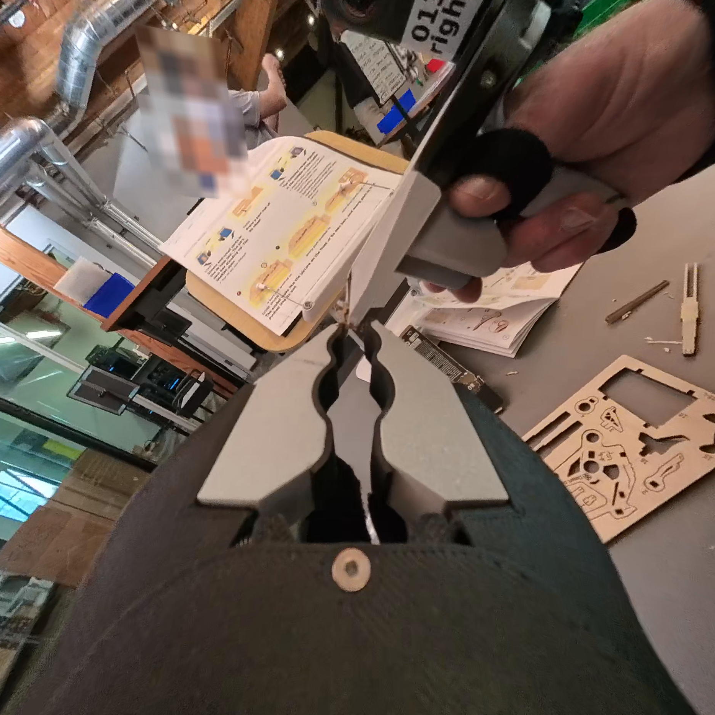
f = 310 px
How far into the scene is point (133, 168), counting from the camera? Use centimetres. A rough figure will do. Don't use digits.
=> Three hundred sixty-nine centimetres.
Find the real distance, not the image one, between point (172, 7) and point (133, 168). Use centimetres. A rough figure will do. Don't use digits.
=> One hundred sixty-three centimetres.
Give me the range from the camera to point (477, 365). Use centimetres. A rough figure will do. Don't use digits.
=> Thirty-seven centimetres.
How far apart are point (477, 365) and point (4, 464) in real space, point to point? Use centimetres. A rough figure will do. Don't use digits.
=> Six hundred nine centimetres.
